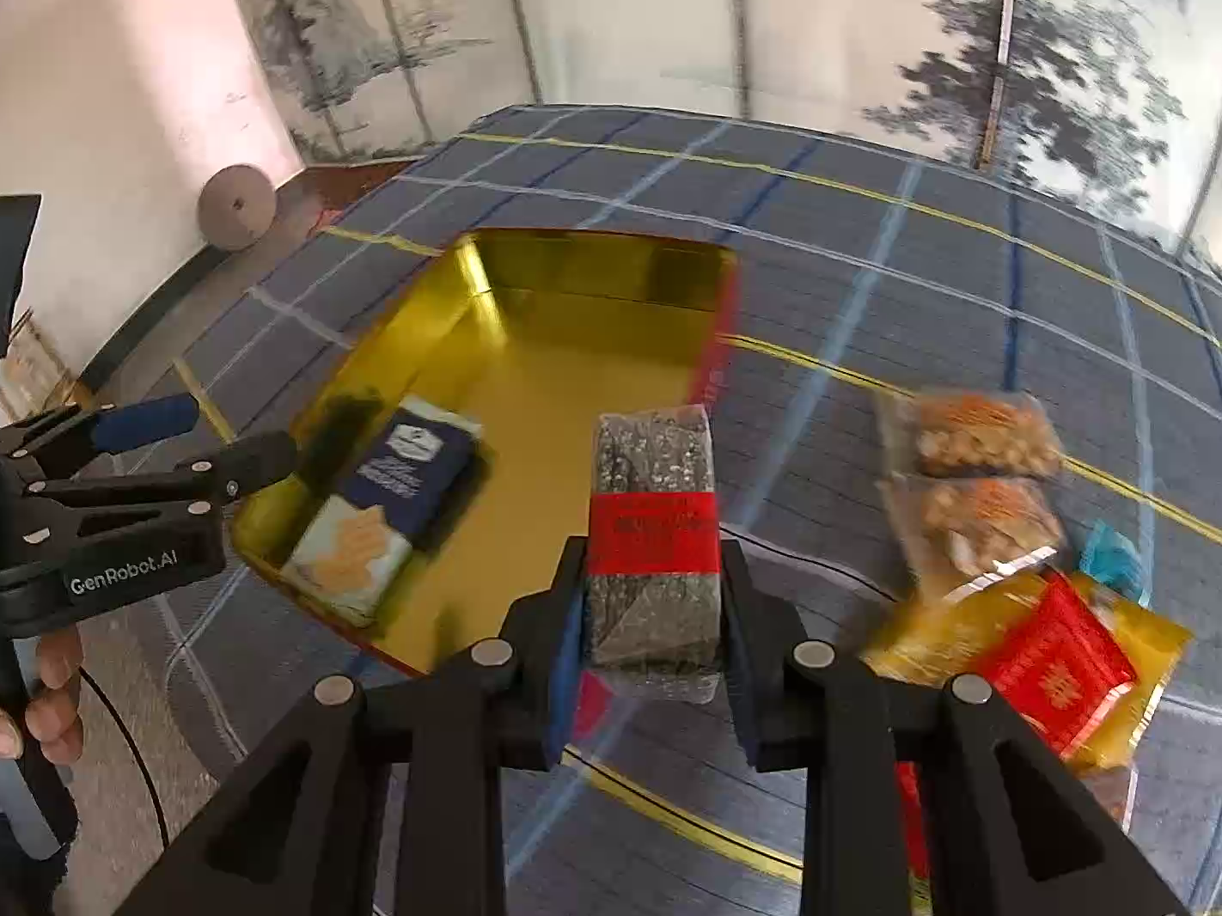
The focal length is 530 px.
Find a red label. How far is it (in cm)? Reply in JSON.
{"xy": [638, 533], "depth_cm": 10.8}
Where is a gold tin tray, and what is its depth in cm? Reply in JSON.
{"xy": [528, 332], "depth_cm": 30.8}
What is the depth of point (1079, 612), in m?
0.136
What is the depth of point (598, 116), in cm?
56.8
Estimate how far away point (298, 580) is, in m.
0.193
